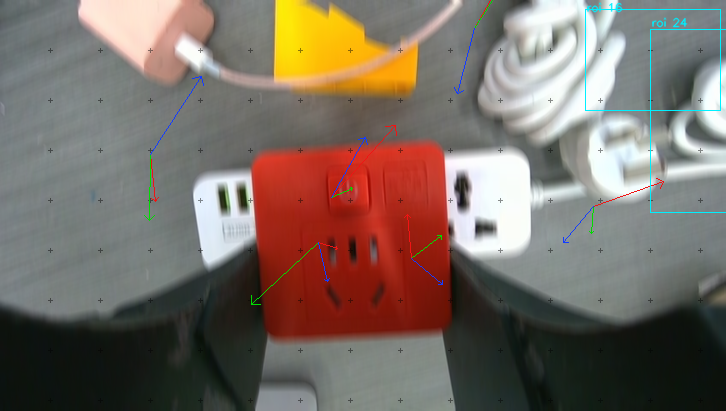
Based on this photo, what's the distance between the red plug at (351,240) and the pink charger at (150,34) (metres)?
around 0.137 m
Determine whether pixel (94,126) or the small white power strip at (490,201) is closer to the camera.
the small white power strip at (490,201)
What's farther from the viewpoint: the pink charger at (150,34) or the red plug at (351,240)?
the pink charger
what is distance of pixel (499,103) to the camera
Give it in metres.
around 0.165 m
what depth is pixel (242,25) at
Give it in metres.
around 0.193 m
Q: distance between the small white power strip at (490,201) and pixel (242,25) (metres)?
around 0.155 m
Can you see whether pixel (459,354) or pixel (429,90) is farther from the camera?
pixel (429,90)
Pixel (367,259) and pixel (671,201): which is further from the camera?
pixel (671,201)
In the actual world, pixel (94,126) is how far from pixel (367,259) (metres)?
around 0.187 m
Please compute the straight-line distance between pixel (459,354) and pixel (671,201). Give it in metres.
around 0.168 m
